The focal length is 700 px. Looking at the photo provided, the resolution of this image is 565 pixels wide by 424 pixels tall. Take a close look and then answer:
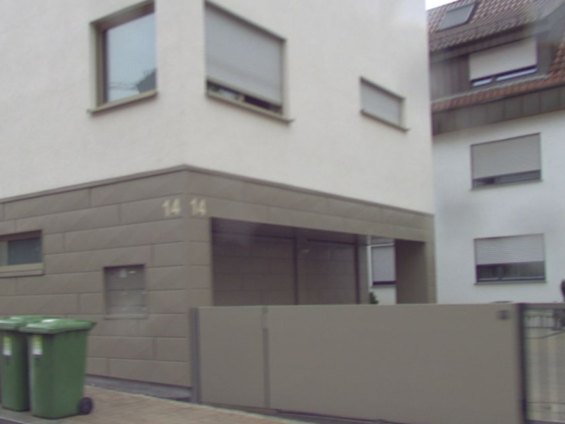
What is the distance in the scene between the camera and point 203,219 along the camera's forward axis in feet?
29.7

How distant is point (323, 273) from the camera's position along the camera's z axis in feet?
48.9

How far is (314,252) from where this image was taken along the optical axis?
1474cm

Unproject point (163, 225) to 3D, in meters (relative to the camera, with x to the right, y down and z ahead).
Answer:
(-1.56, 0.17, 8.98)

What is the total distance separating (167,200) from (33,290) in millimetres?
3044

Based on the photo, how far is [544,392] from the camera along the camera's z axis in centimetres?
637

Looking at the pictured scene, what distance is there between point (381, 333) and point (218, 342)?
83.4 inches

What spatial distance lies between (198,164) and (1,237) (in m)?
4.08

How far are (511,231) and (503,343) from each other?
15564 millimetres

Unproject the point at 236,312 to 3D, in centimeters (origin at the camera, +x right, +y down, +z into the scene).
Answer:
(-55, 116, 823)

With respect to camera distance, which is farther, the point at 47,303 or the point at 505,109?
the point at 505,109

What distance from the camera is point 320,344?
7.60 meters

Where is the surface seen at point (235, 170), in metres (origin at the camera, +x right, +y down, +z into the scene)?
(-0.68, -0.56, 9.72)

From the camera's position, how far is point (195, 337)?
28.1 feet

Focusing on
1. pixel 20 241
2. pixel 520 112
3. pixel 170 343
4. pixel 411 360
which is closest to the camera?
pixel 411 360

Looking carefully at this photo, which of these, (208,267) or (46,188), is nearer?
(208,267)

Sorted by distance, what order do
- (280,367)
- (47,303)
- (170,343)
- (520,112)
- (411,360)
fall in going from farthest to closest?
(520,112)
(47,303)
(170,343)
(280,367)
(411,360)

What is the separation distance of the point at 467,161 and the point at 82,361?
56.5ft

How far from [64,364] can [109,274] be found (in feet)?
7.91

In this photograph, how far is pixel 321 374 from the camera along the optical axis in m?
7.53

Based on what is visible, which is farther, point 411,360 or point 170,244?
point 170,244

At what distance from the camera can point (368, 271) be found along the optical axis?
54.6 ft

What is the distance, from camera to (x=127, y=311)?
9.31 meters
